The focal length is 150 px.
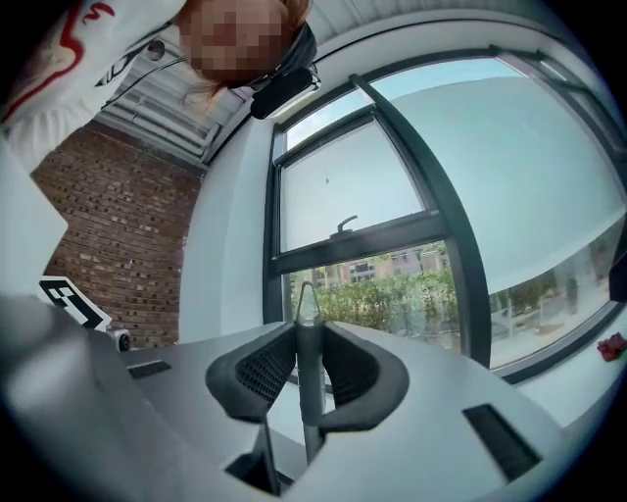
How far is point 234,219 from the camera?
27.67 inches

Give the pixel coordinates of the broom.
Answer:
(308, 300)

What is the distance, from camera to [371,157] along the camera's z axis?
2.129ft

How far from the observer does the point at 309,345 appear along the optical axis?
0.315 ft

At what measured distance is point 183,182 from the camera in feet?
4.290

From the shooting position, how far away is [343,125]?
75.8 cm

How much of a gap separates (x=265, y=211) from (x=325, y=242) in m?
0.453

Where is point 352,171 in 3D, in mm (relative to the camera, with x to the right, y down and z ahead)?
(222, -403, 701)

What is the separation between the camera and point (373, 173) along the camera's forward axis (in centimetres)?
63.0

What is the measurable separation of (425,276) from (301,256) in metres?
0.543

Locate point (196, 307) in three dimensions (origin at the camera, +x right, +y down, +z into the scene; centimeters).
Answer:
(-70.2, 36.0, 77.3)

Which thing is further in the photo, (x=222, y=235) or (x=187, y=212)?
(x=187, y=212)

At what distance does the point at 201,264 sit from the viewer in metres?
0.819

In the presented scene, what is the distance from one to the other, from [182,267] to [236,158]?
1.111 m

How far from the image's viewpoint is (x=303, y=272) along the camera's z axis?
0.785 meters

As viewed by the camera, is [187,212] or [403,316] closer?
[403,316]

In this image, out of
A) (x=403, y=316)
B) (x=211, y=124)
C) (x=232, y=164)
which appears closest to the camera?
(x=403, y=316)

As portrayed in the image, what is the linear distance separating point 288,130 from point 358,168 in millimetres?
927
